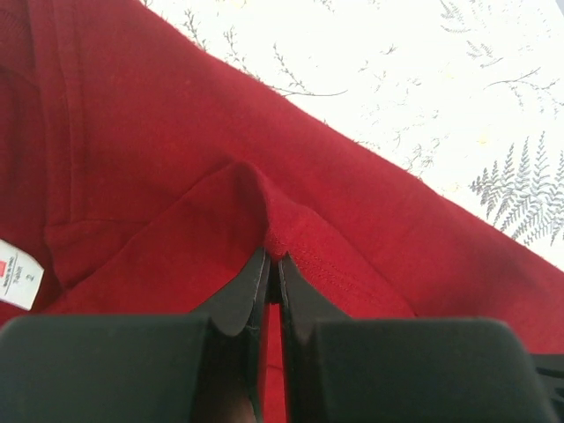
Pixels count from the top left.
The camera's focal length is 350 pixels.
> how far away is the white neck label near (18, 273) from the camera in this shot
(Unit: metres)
0.144 metres
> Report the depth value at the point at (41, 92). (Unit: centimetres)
13.2 centimetres
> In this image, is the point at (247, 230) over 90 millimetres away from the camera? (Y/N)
Y
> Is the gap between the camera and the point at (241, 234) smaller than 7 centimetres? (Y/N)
N
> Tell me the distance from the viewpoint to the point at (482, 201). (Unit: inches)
10.4 inches
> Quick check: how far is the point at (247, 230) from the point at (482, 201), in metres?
0.196 metres
